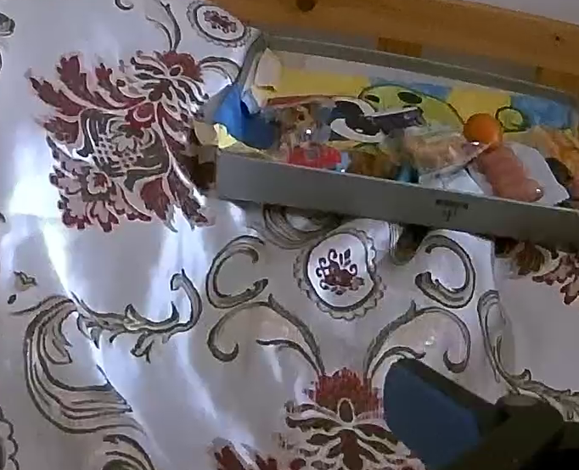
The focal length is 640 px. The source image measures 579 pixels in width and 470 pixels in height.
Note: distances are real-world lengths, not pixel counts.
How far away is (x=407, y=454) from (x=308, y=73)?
16.27 inches

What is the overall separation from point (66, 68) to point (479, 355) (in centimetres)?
35.0

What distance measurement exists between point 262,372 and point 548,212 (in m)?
0.232

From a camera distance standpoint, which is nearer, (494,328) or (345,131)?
(494,328)

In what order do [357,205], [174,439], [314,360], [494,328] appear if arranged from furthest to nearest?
1. [357,205]
2. [494,328]
3. [314,360]
4. [174,439]

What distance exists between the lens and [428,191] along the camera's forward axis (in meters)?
0.421

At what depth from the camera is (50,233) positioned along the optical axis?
1.122 ft

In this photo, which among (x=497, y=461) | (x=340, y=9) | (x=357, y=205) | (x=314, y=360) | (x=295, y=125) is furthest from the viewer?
(x=340, y=9)

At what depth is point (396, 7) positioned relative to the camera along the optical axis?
24.70 inches

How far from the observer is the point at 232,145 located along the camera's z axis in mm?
424

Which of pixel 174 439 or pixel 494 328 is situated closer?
pixel 174 439

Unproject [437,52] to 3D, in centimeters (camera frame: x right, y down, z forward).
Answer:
(16.4, -19.3, 64.5)

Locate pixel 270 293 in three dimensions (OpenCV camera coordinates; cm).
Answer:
(-1.1, 3.5, 38.2)

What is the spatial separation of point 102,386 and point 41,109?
0.221m

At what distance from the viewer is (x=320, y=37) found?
63.9 centimetres

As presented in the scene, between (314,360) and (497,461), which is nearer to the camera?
(497,461)

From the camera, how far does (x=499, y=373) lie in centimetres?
37.9

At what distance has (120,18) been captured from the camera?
1.598 feet

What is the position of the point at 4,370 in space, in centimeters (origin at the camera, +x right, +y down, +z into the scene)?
(-12.3, 6.1, 25.2)

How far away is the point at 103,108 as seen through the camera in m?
0.435

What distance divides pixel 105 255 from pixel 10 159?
0.081 m

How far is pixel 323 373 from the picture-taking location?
0.350 meters

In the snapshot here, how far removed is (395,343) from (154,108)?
0.243 meters
